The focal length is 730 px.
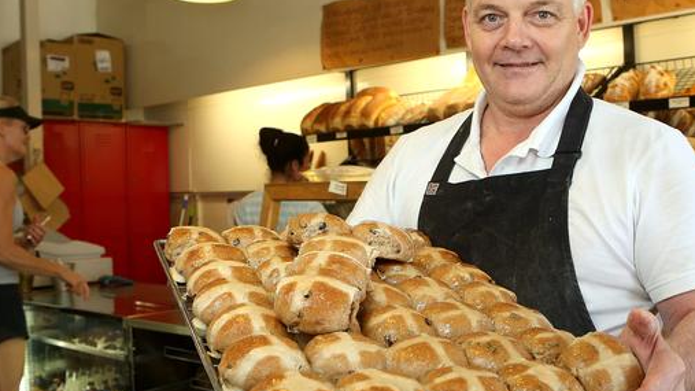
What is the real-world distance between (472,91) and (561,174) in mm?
2302

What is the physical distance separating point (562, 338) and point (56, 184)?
487cm

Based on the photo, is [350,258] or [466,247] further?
[466,247]

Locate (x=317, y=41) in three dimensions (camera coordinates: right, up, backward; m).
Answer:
(-0.20, 1.01, -4.78)

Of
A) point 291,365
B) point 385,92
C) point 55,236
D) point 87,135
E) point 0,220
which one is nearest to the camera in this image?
point 291,365

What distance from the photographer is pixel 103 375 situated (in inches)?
152

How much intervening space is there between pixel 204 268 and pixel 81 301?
3006 mm

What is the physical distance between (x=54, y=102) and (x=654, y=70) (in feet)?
14.9

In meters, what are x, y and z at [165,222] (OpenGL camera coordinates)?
(-1.61, -0.24, -6.44)

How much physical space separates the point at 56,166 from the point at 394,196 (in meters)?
4.70

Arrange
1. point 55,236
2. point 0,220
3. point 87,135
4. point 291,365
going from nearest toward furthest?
point 291,365, point 0,220, point 55,236, point 87,135

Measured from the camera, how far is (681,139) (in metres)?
1.24

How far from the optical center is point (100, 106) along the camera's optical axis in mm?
6151

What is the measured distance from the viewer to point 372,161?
426cm

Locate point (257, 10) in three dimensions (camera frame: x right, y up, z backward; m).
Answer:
(-0.65, 1.33, -5.21)

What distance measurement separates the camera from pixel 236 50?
539cm

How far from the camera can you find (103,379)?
152 inches

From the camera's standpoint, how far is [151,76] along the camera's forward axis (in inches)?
246

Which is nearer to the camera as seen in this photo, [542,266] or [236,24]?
[542,266]

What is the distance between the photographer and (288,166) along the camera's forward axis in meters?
3.85

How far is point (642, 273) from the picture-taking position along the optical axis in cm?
122

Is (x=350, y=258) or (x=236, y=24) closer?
(x=350, y=258)

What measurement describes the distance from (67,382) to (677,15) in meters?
3.63
